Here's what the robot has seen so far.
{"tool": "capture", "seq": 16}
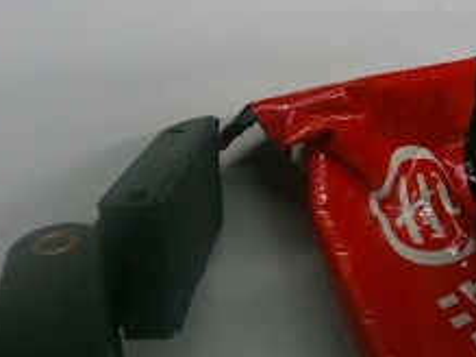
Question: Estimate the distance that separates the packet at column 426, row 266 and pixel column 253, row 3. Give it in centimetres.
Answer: 8.9

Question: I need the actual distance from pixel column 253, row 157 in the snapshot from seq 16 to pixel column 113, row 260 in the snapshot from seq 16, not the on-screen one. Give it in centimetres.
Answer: 5.1

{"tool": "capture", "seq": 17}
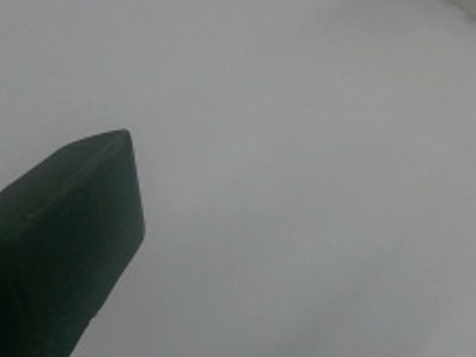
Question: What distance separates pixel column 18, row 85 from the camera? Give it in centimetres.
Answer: 29.0

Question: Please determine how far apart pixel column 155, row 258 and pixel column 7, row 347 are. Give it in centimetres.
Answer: 15.9

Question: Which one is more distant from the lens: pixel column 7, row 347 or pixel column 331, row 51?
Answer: pixel column 331, row 51

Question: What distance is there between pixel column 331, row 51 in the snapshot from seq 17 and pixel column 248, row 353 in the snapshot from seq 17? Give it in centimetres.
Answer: 21.2

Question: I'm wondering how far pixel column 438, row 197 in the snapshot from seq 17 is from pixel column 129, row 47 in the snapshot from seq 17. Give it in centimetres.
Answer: 21.3

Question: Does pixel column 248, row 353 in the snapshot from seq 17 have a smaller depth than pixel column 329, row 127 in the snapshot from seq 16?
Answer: no

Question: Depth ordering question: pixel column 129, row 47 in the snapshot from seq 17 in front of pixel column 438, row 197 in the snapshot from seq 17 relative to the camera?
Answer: no

